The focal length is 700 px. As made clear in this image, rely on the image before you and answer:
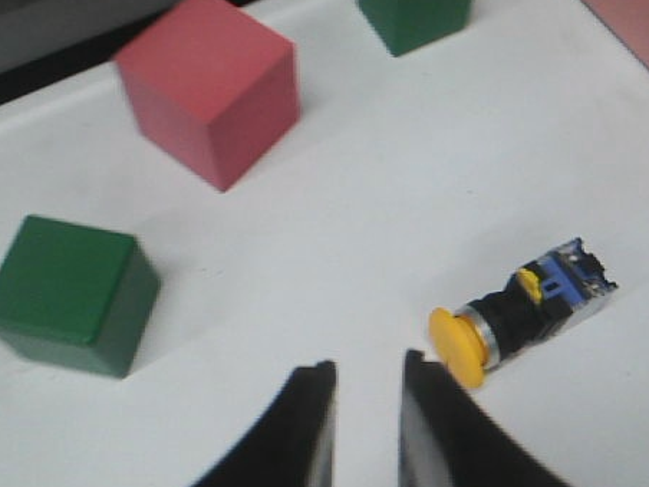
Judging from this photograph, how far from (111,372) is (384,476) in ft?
0.414

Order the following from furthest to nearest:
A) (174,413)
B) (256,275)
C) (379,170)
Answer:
(379,170) > (256,275) > (174,413)

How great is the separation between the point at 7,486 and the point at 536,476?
28.3 centimetres

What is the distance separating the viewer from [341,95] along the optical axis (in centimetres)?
39.2

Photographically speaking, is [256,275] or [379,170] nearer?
[256,275]

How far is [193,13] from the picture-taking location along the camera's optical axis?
342mm

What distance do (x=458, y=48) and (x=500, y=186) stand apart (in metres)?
0.094

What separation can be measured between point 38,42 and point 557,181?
0.283 m

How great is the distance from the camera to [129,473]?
304mm

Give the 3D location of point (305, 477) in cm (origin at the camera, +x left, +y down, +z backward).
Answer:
(0.2, 2.7, -8.3)

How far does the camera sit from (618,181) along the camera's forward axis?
1.183 ft

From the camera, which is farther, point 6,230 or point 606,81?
point 606,81

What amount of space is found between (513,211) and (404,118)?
0.080 metres

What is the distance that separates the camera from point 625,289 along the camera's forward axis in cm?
33.4

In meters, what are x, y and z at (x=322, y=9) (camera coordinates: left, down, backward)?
(0.001, -0.139, -0.421)

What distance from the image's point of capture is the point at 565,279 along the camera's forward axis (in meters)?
0.298

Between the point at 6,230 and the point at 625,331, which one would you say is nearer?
the point at 625,331

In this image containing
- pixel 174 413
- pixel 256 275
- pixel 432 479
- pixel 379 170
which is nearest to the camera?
pixel 432 479

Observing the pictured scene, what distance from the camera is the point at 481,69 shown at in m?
0.398

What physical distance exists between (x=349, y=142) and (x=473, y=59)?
0.091 m

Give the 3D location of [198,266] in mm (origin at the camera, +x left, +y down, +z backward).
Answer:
(61, 11, -347)

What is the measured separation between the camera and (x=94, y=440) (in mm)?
311

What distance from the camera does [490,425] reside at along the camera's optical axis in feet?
0.305
